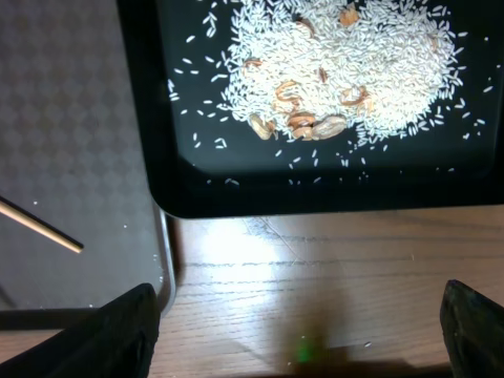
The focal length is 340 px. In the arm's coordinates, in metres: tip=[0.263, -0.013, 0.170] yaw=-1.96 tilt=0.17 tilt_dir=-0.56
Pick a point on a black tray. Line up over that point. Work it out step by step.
Black tray: pixel (437, 169)
Where the gripper would land: (287, 172)
Gap right in the picture ≈ 0.120 m
Gap up in the picture ≈ 0.003 m
Picture right, in the arm's axes = (cos(yaw), sin(yaw)) = (cos(-1.96), sin(-1.96)) = (-0.379, -0.925)
Picture up, in the arm's axes = (-sin(yaw), cos(yaw)) = (0.925, -0.379)
Move = gap right × picture right + gap up × picture up = 0.120 × (-0.379, -0.925) + 0.003 × (0.925, -0.379) = (-0.043, -0.112) m
New position = tip + move = (0.263, -0.013) + (-0.043, -0.112) = (0.220, -0.125) m
Distance to move = √((-0.043)² + (-0.112)²) = 0.120 m
Already lined up (within 0.02 m)? 0.120 ≥ 0.02, so no
